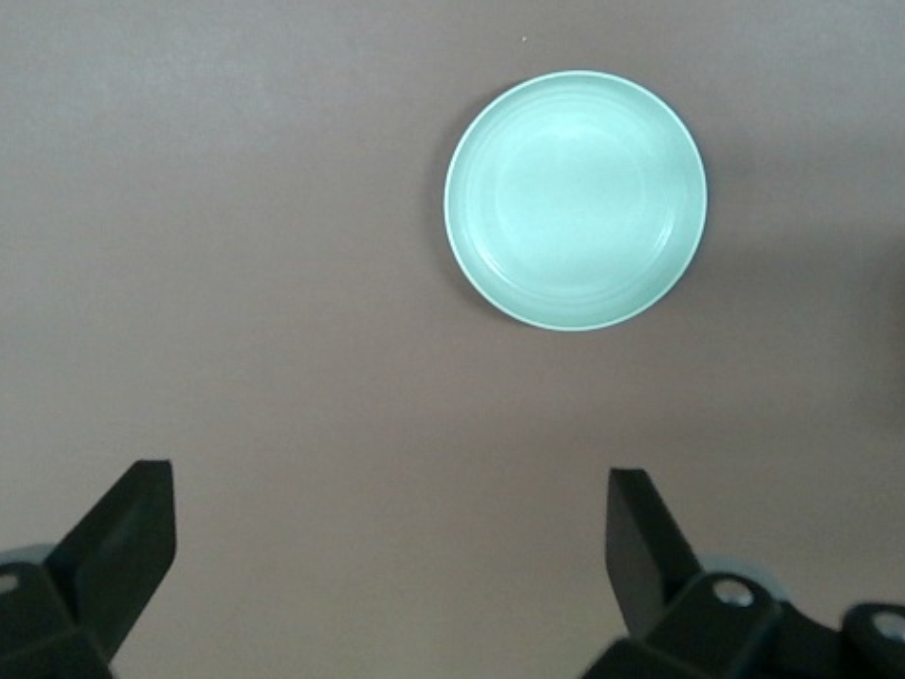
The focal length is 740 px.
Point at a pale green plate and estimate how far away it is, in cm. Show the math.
Pixel: (577, 179)
Endpoints: (445, 200), (706, 200)
Span in the image = 706 − 445 = 261 px
Real span ≈ 18.3 cm
Depth = focal length × real span / span in the image = 740 × 18.3 / 261 = 51.9 cm
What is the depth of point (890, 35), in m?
0.510
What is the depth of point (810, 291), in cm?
53.8
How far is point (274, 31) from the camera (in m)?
0.527
